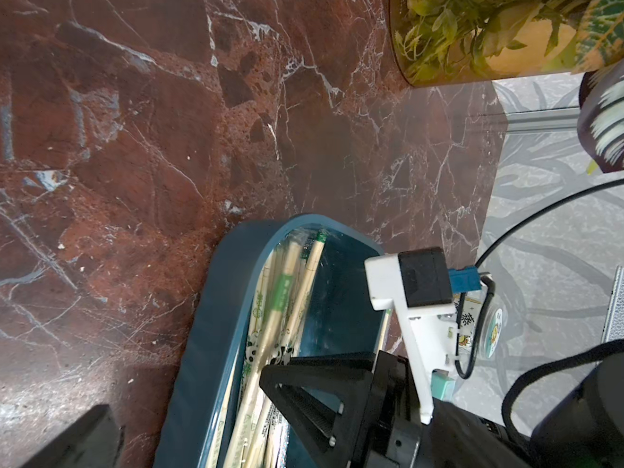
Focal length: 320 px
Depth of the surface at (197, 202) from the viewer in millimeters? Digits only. 208
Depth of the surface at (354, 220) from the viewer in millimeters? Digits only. 356
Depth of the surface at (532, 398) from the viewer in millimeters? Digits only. 679
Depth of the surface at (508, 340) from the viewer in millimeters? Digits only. 715
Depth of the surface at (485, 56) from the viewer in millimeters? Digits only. 329
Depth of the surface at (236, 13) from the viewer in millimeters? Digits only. 211
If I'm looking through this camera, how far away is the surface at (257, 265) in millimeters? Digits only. 176
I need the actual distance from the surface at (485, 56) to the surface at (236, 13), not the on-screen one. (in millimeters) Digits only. 244
